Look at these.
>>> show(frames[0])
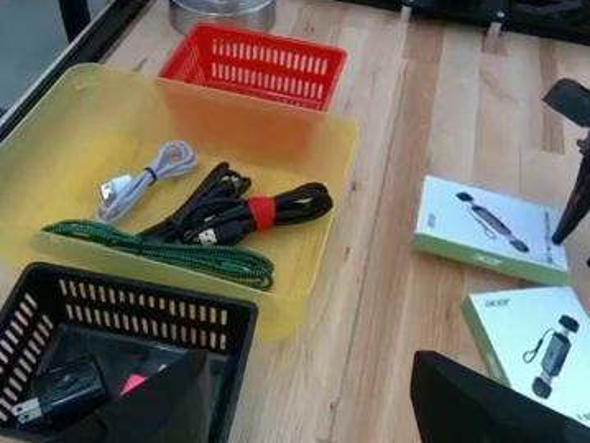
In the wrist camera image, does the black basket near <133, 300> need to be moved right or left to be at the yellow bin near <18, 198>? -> left
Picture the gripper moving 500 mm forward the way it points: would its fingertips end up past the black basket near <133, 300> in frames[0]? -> yes
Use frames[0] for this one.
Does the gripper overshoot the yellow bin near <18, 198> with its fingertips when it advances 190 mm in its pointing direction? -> no
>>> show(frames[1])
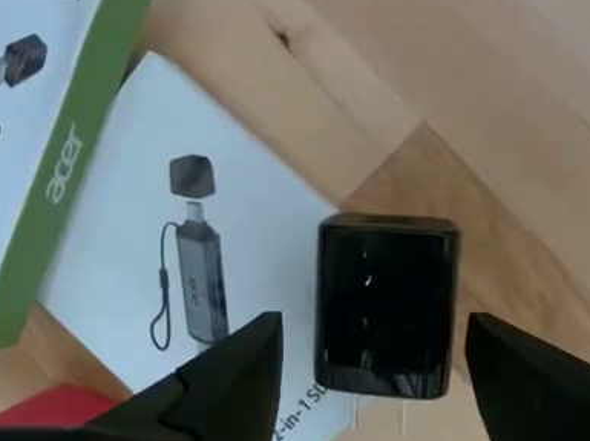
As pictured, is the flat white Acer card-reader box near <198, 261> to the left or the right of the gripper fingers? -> left
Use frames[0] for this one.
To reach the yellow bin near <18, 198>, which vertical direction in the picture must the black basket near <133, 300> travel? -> up
